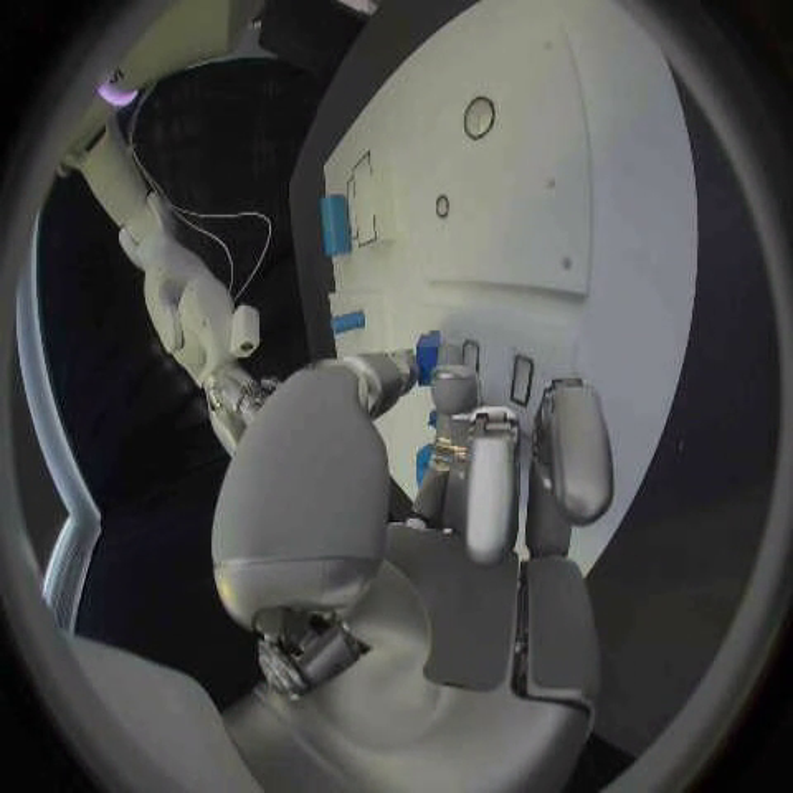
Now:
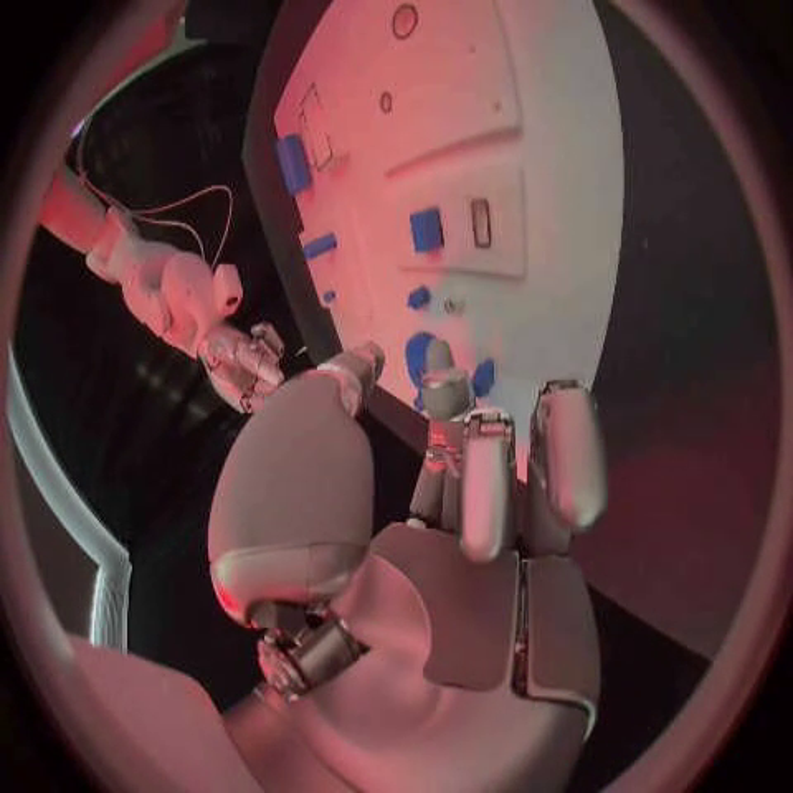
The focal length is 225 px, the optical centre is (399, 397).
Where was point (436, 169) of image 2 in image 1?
[485, 302]
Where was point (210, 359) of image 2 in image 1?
[214, 398]
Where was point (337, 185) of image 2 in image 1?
[376, 270]
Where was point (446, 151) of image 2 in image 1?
[499, 287]
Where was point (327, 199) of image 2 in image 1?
[364, 278]
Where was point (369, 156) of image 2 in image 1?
[414, 256]
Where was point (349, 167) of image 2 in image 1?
[391, 258]
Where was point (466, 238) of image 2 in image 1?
[503, 388]
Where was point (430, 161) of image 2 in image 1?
[479, 290]
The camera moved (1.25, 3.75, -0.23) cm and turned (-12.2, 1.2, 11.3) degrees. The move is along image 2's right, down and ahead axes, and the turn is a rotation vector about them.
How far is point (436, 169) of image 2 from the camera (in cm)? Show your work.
In image 1: (485, 302)
Lens distortion: too large to triangulate
Depth by eye ≈ 11.5 cm
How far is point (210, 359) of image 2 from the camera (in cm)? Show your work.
In image 1: (214, 398)
Lens distortion: too large to triangulate
Depth by eye ≈ 23.6 cm
